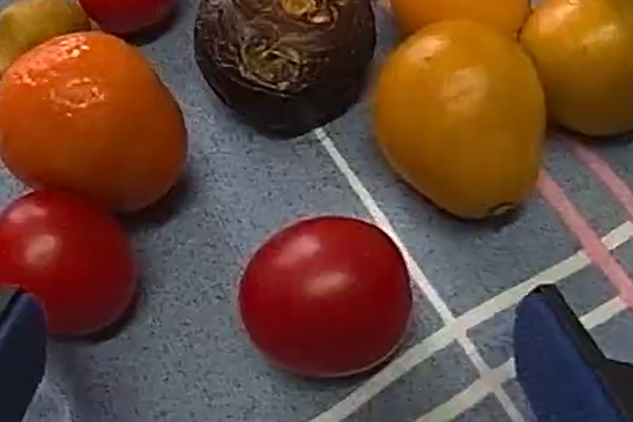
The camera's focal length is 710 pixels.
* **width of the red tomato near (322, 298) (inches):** 1.2
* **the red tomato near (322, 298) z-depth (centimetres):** 12.0
